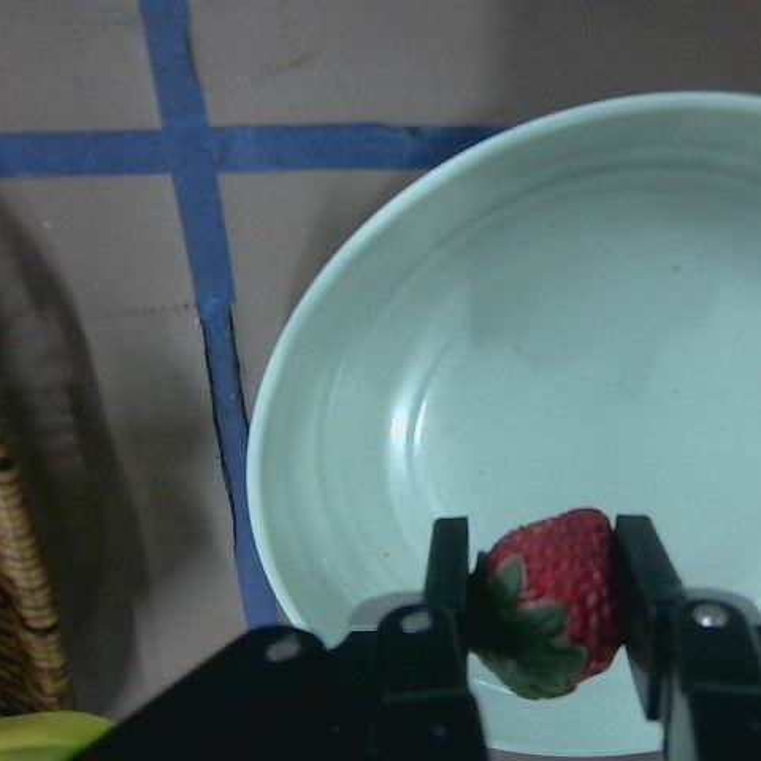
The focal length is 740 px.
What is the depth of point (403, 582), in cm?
21.5
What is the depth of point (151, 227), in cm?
17.2
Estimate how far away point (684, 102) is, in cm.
14.3
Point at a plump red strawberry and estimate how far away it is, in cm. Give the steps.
Pixel: (544, 627)
Edge pixels: (535, 524), (550, 696)
Apparent size = sqrt((550 - 535)^2 + (696 - 524)^2) = 173 px
True size ≈ 3.1 cm
Depth = focal length * true size / apparent size = 740 * 3.1 / 173 = 13.3 cm
